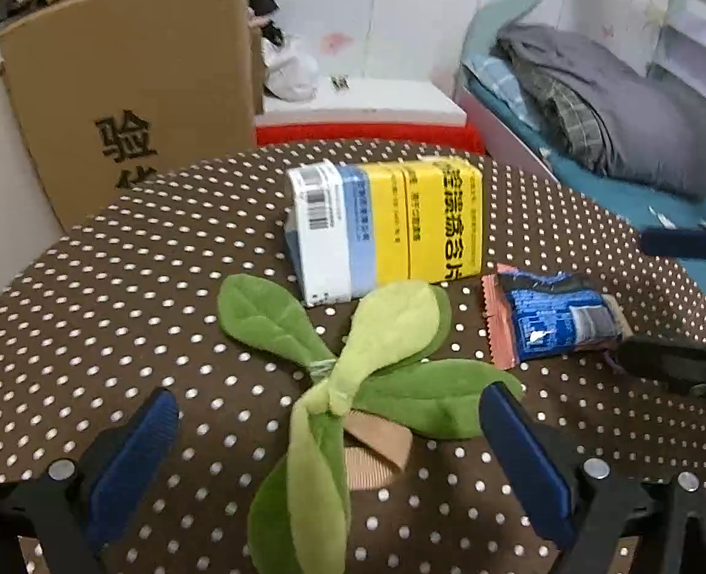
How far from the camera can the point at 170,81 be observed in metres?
0.491

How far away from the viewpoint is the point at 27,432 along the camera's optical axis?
0.353 ft

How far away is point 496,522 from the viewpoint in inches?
4.51

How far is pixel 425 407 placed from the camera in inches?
5.28

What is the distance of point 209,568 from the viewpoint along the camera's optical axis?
0.094 m

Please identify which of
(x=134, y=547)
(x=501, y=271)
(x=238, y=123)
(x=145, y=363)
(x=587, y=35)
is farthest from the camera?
(x=587, y=35)

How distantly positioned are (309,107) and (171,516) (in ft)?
3.533

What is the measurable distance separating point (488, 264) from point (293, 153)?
0.500 ft

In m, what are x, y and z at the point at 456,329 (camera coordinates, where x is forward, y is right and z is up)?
(0.171, 0.048, -0.020)

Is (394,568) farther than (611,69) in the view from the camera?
No

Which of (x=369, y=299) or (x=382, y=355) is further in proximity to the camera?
(x=369, y=299)

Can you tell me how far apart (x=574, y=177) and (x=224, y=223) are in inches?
38.56

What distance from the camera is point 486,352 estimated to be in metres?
0.164

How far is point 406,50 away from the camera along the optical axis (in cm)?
116.9

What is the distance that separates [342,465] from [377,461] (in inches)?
0.59

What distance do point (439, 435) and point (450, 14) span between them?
1435mm

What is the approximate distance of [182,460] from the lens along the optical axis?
0.118 meters

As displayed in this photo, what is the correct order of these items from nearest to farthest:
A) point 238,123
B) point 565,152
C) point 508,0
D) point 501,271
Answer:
point 501,271 → point 238,123 → point 565,152 → point 508,0

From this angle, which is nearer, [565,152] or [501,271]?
[501,271]

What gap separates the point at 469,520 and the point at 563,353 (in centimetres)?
9.6

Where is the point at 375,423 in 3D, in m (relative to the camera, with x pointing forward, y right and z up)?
(0.130, 0.009, -0.049)

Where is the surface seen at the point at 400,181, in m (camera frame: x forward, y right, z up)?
(0.163, 0.022, 0.047)

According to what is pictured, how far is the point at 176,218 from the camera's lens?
0.199m
